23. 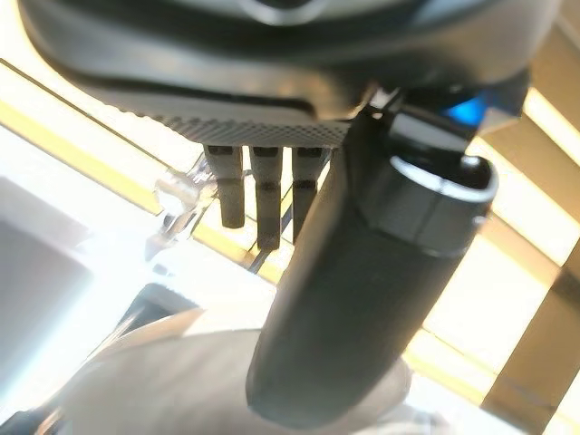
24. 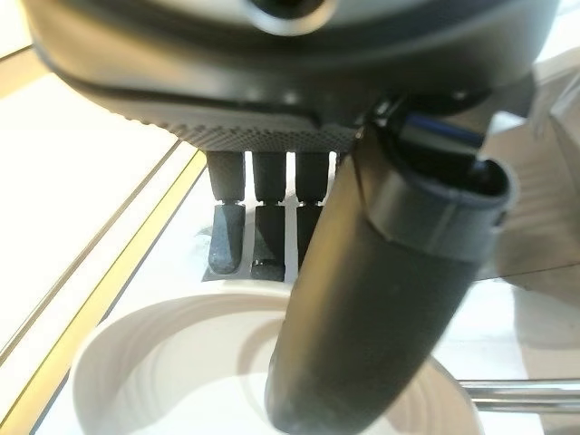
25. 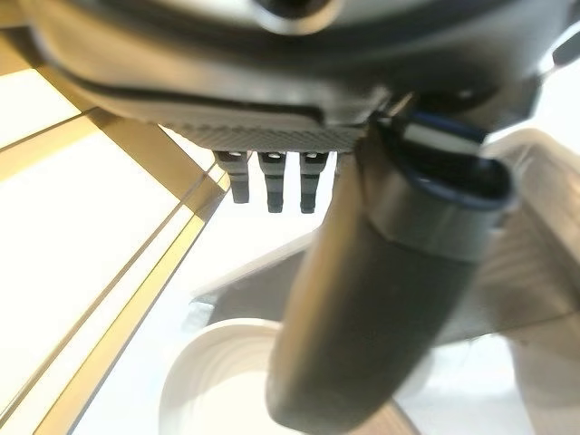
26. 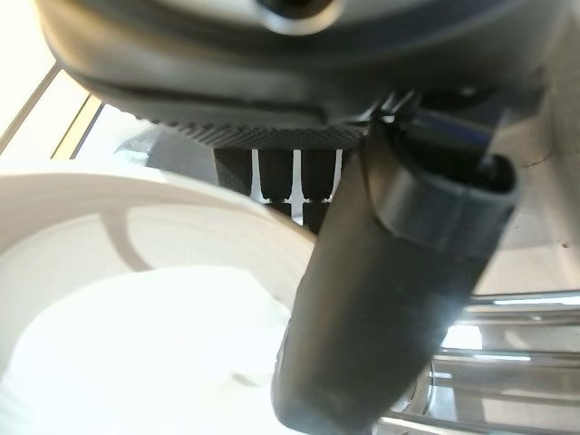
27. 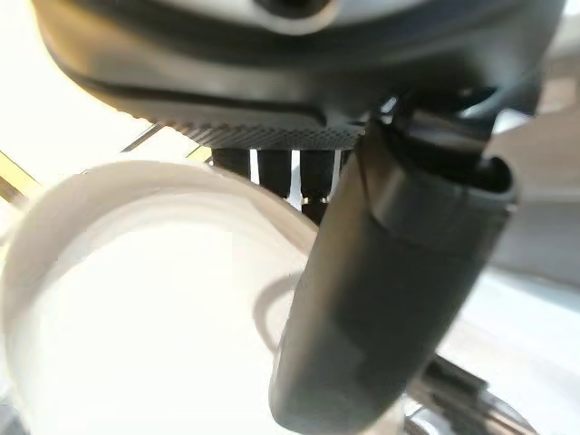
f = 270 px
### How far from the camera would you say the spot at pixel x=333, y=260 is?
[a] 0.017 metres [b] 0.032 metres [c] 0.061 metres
c

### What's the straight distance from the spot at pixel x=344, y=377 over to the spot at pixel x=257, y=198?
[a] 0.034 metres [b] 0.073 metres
b

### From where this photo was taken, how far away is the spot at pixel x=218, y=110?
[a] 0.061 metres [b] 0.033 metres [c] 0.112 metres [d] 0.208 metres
a

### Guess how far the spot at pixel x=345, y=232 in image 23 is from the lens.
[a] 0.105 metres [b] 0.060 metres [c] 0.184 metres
b

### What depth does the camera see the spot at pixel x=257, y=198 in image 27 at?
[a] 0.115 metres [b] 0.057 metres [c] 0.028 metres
a

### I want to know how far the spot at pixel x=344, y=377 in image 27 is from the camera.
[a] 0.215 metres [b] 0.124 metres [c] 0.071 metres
c

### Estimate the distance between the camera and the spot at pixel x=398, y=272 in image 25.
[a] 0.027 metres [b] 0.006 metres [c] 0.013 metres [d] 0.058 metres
d

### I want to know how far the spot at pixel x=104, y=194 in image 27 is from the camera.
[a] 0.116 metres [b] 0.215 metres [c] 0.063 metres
a

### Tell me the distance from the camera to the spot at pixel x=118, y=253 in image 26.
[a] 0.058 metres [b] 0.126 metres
b

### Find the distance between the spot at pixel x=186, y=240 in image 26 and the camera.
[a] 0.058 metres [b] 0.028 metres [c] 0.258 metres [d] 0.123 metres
d

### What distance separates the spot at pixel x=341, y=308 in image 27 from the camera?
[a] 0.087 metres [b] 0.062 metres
b

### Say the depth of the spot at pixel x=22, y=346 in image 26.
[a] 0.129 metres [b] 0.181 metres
a

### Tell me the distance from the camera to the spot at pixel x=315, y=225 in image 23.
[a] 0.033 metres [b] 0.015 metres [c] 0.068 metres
c

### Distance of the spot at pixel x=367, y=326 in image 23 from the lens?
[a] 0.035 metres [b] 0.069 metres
b

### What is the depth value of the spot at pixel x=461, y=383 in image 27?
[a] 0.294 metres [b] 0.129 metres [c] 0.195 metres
b

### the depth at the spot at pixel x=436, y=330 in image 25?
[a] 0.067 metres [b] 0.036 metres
a

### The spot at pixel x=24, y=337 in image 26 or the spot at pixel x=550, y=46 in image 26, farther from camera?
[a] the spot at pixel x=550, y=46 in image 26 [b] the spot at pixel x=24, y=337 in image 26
b

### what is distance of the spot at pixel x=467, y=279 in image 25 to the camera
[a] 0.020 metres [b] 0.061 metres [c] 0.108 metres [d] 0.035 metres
b

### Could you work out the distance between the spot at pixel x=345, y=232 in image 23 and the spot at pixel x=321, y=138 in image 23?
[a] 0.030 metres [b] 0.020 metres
a

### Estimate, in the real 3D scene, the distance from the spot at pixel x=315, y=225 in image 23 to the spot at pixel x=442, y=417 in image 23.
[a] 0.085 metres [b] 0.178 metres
b

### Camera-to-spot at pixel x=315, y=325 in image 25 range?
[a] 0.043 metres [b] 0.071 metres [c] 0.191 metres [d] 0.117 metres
b

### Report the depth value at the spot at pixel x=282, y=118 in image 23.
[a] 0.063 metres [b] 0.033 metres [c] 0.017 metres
a

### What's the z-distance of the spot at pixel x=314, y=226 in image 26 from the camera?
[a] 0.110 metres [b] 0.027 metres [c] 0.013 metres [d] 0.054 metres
a

